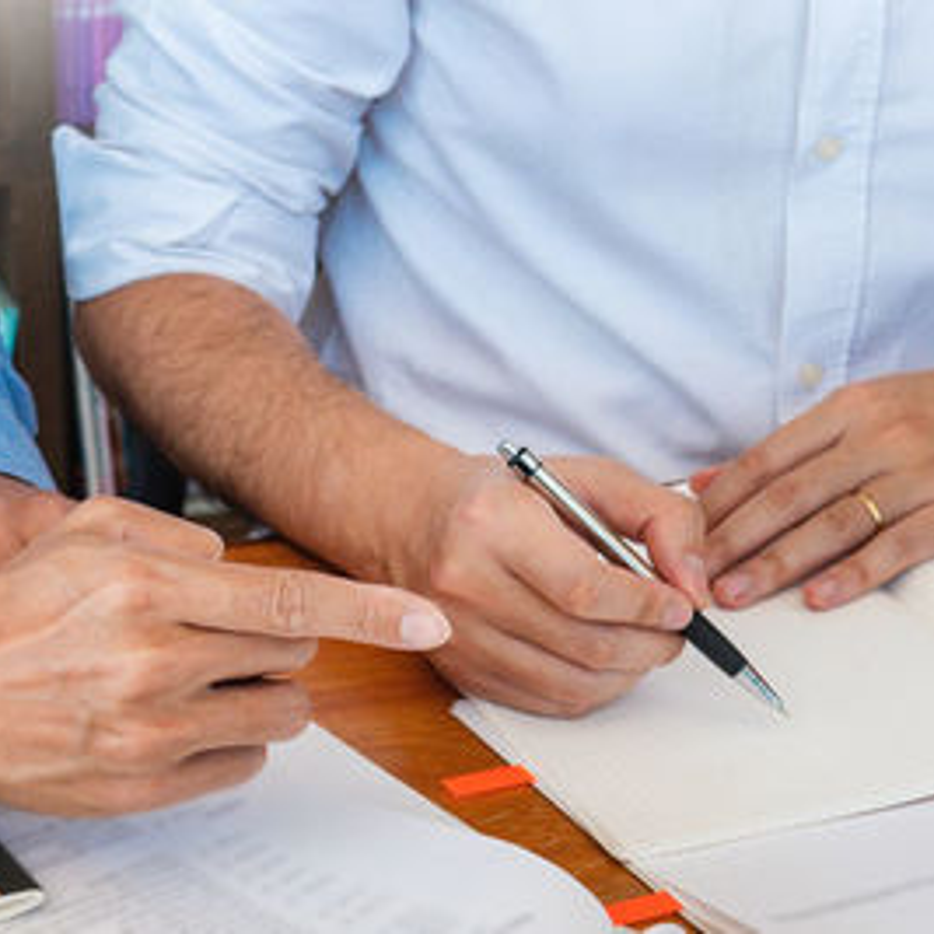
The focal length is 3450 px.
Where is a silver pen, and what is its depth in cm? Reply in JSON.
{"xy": [638, 568], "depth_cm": 119.1}
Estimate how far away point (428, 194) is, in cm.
159.2
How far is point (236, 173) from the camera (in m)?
1.514
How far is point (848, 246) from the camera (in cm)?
155.4
